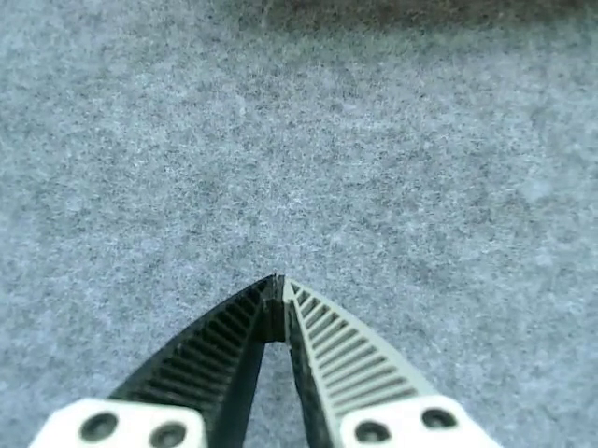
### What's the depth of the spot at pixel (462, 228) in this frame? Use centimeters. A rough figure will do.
Depth: 13 cm.

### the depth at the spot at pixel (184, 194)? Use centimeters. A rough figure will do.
Maybe 13 cm.

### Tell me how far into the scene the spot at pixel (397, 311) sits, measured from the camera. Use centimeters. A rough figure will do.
About 13 cm.

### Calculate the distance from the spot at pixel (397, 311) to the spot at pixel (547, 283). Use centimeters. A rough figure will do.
About 5 cm.

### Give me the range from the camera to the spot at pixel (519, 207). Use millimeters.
Roughly 133 mm.

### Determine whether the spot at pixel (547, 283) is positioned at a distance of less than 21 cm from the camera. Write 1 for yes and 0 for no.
1

